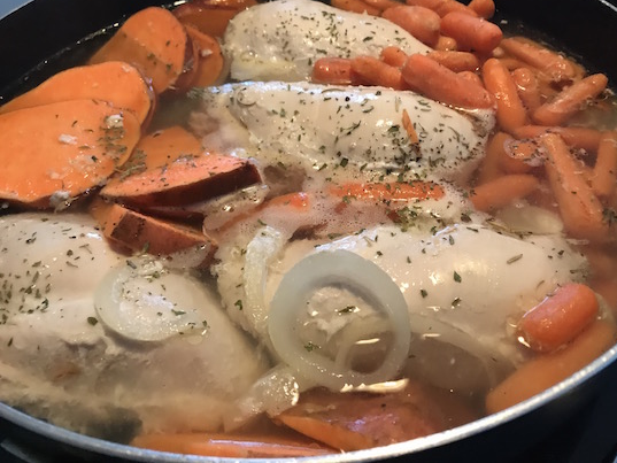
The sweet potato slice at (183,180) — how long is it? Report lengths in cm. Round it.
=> Approximately 7 cm
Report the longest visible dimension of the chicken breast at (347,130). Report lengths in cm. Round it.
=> Approximately 13 cm
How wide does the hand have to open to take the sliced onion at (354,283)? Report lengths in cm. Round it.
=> Approximately 6 cm
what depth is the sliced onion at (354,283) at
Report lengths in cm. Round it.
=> Approximately 39 cm
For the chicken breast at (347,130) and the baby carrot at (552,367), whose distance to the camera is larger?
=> The chicken breast
